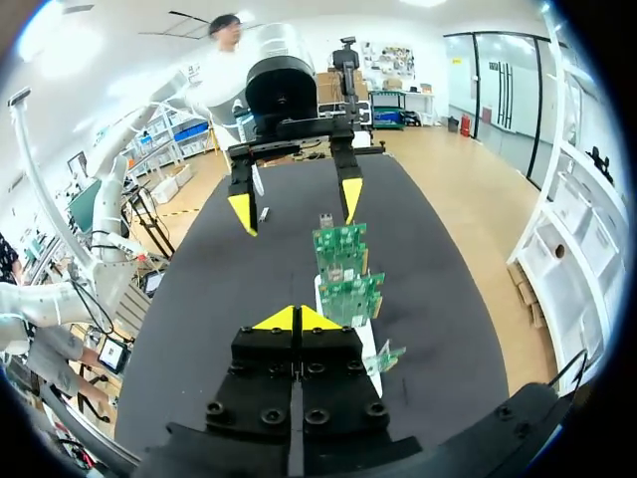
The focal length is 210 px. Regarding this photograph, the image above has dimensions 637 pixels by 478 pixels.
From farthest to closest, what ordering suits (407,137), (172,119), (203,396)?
(172,119) → (407,137) → (203,396)

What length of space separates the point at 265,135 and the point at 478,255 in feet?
5.171

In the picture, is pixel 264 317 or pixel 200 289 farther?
pixel 200 289

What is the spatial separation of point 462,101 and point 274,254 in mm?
4883

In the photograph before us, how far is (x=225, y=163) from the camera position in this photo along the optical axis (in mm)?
3200

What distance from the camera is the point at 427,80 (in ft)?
9.344

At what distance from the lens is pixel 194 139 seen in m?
3.941

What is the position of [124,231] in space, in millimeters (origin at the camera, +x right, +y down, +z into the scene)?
(-870, -5, 736)

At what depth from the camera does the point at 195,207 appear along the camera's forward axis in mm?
2271

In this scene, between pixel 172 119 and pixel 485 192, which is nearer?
pixel 485 192

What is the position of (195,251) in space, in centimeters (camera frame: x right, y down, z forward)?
(-28.2, 4.8, 48.7)

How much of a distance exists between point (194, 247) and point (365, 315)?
0.455m

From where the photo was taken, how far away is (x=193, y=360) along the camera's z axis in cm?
27.1

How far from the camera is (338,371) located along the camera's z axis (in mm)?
65

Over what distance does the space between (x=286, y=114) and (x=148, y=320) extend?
47.6cm

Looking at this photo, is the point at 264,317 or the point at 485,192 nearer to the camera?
the point at 264,317

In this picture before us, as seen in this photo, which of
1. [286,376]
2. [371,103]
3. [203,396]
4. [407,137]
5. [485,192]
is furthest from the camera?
[371,103]

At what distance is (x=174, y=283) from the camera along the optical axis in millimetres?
414

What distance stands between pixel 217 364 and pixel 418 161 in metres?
2.680

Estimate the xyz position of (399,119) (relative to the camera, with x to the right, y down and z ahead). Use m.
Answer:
(1.717, -2.078, 3.171)

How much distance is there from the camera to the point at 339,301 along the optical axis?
21.0 cm

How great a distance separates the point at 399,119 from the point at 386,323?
3.967 meters

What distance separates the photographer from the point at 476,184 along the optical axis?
1700 mm
